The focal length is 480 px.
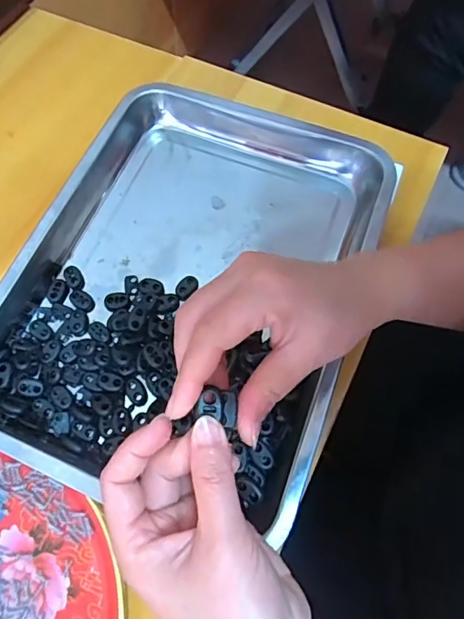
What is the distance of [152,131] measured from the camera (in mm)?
478

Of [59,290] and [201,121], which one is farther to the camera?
[201,121]

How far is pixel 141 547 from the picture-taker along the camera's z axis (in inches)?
8.98

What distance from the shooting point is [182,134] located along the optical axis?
1.562ft

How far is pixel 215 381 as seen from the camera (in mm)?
256

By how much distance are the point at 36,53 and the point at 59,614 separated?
0.554 metres

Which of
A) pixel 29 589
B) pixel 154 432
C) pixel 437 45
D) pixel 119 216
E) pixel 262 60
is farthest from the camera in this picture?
pixel 262 60

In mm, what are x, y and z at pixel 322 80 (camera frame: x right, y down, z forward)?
(247, -633, 1281)

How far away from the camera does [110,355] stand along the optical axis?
0.381 metres

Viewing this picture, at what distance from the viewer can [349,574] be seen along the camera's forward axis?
0.384 m

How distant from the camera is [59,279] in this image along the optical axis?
410mm

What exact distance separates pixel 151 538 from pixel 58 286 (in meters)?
0.245

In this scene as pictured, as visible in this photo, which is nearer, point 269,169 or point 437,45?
point 269,169

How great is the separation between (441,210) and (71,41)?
98.1cm

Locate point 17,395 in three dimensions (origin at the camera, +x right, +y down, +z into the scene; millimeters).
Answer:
(-169, 66, 365)

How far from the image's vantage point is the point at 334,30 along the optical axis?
101.5cm

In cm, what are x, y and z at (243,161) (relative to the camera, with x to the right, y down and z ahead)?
(1.0, -15.0, 46.9)

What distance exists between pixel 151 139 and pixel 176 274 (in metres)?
0.165

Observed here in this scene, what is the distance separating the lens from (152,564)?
22.5 centimetres

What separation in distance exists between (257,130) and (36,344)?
292 mm

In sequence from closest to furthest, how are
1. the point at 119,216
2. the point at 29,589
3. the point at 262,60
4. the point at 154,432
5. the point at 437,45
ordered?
the point at 154,432, the point at 29,589, the point at 119,216, the point at 437,45, the point at 262,60

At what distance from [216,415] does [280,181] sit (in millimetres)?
293
